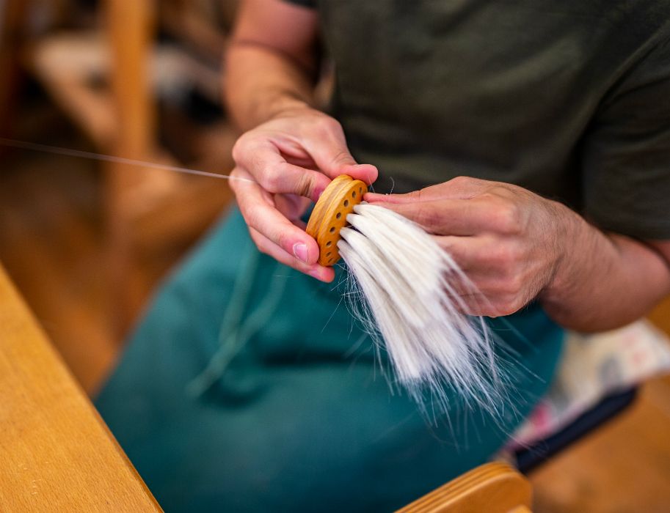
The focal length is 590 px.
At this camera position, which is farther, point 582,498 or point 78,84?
point 78,84

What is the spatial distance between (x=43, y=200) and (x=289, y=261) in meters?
1.53

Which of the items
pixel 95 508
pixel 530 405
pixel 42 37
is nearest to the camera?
pixel 95 508

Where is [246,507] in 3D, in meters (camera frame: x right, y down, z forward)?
(-0.09, 0.26, 0.62)

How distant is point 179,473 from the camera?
659 millimetres

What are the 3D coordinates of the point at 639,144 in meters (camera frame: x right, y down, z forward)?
(0.25, -0.09, 0.48)

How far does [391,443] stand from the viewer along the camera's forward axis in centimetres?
60

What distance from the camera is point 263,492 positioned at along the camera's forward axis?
2.03ft

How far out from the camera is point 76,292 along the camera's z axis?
4.96ft

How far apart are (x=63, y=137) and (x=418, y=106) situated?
1.70 m

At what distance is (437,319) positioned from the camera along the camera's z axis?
400 millimetres

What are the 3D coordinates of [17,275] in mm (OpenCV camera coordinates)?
(-820, 50, 1520)

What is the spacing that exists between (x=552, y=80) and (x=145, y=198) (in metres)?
1.02

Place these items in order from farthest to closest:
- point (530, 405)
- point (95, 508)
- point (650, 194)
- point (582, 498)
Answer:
point (582, 498) → point (530, 405) → point (650, 194) → point (95, 508)

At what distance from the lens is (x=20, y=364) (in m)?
0.47

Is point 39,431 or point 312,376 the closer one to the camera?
point 39,431

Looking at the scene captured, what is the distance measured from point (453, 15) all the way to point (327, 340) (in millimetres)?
351

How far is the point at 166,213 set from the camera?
53.7 inches

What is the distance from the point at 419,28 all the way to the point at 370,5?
0.06m

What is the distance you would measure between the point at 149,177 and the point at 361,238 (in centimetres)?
103

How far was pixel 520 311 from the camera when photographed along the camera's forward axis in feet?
1.55

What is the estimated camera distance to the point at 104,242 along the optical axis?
1646mm

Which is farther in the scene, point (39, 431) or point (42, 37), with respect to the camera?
point (42, 37)
